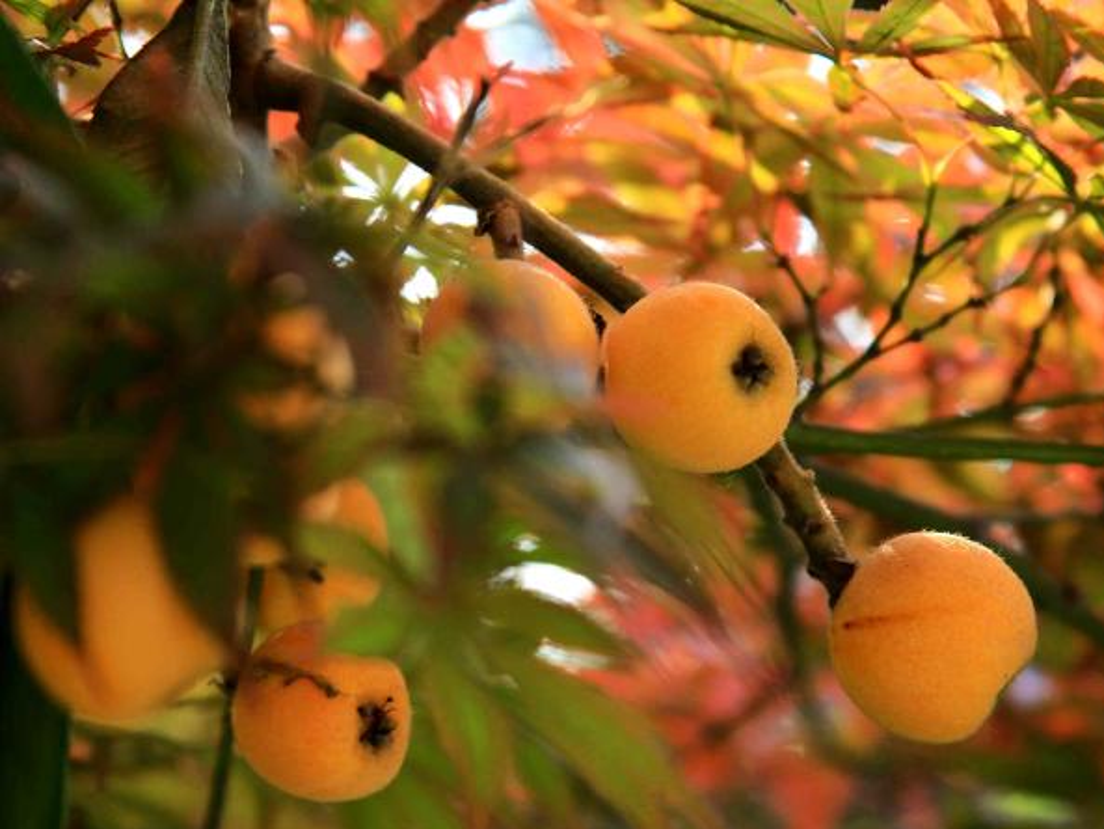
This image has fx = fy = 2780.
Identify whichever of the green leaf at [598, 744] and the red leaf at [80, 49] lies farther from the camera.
the red leaf

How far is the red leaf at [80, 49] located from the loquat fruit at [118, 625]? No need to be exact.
8 inches

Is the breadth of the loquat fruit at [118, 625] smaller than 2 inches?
yes

